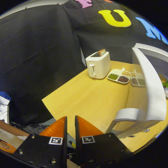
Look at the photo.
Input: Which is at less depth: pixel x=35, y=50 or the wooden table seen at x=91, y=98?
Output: The wooden table seen at x=91, y=98 is closer.
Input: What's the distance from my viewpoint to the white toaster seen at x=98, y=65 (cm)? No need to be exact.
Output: The depth is 44 cm.
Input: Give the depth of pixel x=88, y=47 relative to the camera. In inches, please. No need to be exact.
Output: It's about 33 in away.
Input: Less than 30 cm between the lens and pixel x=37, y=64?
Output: no
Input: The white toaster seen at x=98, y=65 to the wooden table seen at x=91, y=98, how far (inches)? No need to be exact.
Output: Just about 9 in.
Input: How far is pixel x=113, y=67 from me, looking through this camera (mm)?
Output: Roughly 621 mm from the viewpoint.
